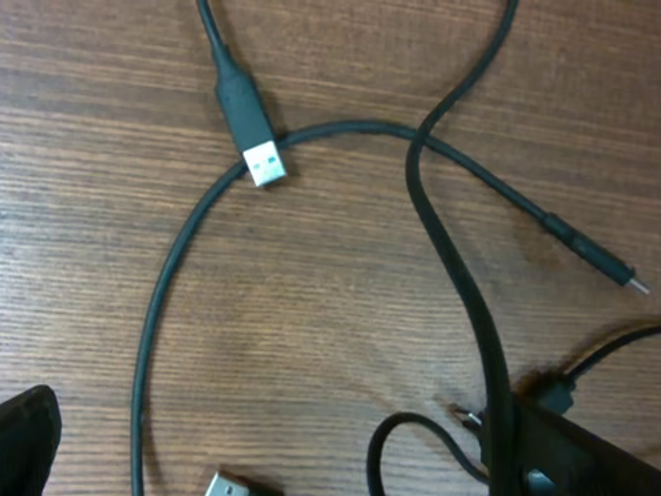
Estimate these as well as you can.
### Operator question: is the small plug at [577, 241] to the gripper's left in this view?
No

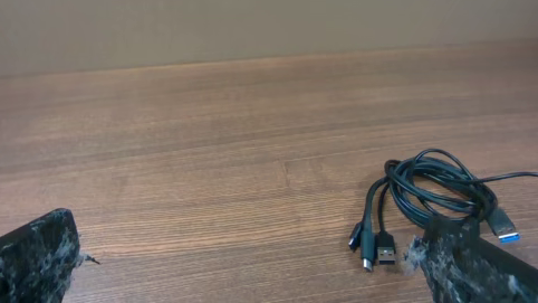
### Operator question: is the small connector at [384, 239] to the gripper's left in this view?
No

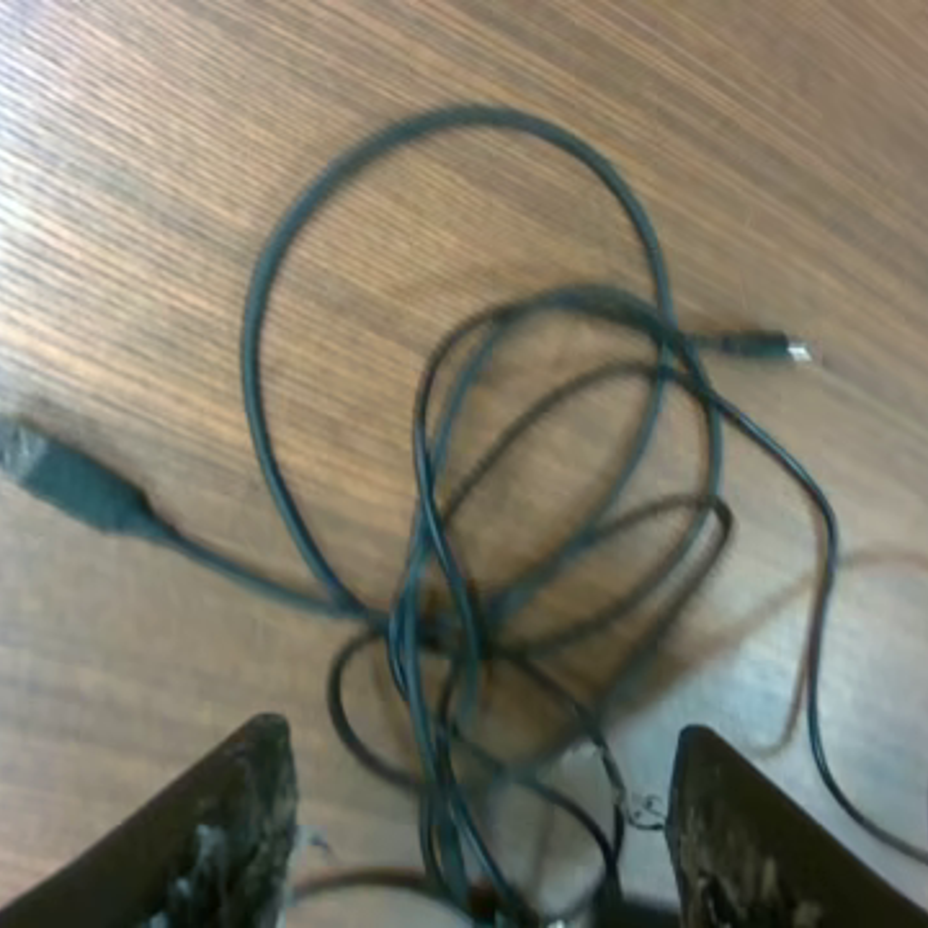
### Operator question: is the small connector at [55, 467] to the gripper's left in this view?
Yes

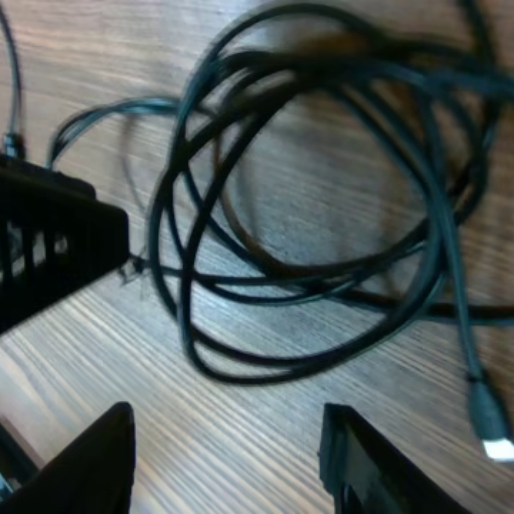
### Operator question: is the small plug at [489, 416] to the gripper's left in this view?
No

